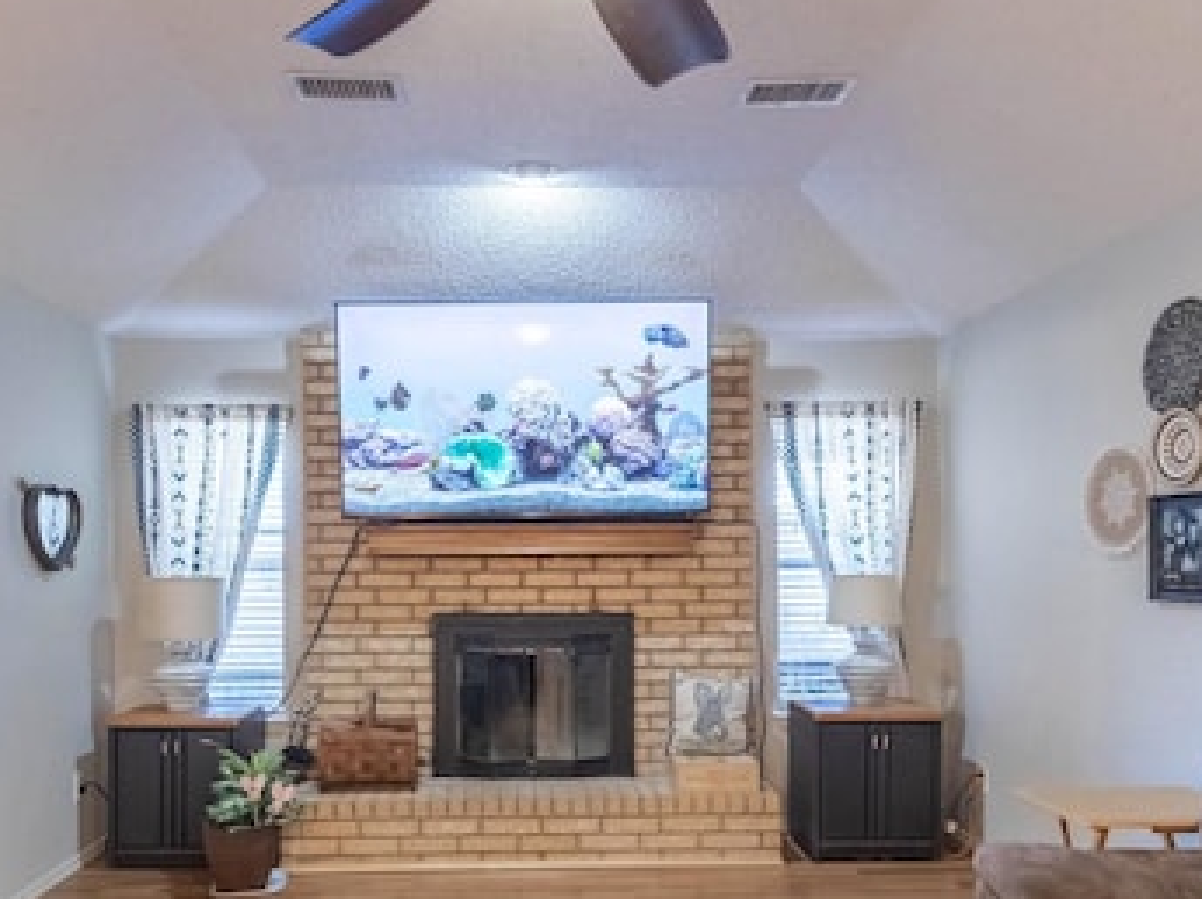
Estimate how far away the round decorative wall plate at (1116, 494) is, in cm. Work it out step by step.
Edge pixels: (1122, 447), (1110, 553)
True size ≈ 39.2 cm
Size in the image = √((1122 − 1110)² + (553 − 447)²) = 107 px
Focal length ≈ 980 px
Distance from the camera = focal length × true size / size in the image = 980 × 39.2 / 107 = 359.0 cm
